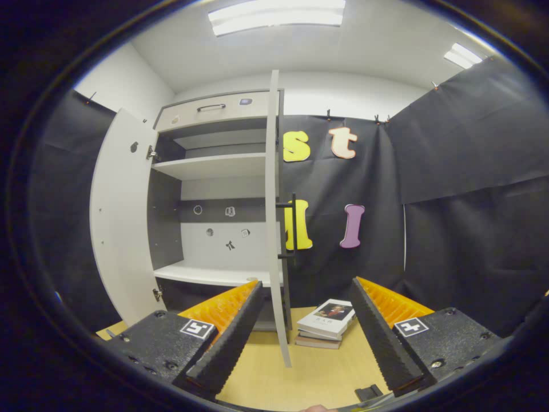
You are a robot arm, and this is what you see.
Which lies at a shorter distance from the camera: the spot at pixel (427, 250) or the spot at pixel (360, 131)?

spot at pixel (427, 250)

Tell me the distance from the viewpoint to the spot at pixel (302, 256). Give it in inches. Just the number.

39.0

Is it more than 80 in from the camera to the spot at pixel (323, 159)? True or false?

False.

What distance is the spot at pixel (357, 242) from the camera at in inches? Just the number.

38.0

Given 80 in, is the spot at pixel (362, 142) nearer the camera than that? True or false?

True.

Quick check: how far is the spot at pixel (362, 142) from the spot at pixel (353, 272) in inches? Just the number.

37.0

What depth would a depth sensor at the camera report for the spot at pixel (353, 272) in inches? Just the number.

38.3

